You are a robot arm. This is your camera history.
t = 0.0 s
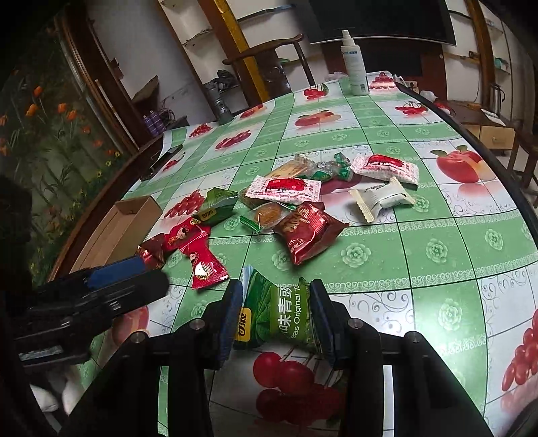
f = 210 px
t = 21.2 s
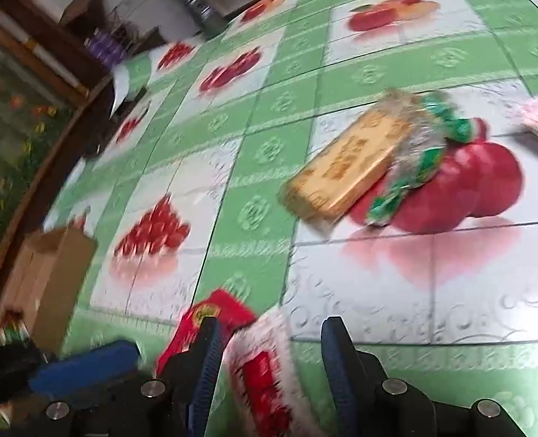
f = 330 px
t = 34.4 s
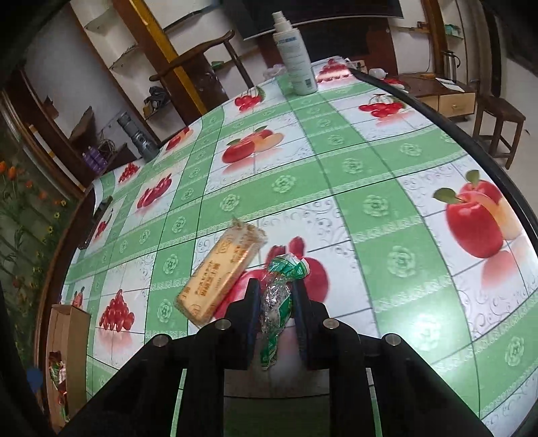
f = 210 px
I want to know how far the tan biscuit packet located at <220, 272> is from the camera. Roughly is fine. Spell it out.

Fifteen centimetres

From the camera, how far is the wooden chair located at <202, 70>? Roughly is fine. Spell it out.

Seventy-three centimetres

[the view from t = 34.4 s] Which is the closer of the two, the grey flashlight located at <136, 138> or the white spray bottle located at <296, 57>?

The white spray bottle

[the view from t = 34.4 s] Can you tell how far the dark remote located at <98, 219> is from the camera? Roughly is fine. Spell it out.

Thirty-nine centimetres

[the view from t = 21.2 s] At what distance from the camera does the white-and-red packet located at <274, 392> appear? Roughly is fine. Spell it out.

Twelve centimetres

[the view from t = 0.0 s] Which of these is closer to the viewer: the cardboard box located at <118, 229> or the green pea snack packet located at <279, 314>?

The green pea snack packet

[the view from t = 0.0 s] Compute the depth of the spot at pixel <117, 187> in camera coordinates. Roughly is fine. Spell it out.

One hundred six centimetres

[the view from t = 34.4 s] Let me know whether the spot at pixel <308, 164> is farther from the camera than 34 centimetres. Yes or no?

No

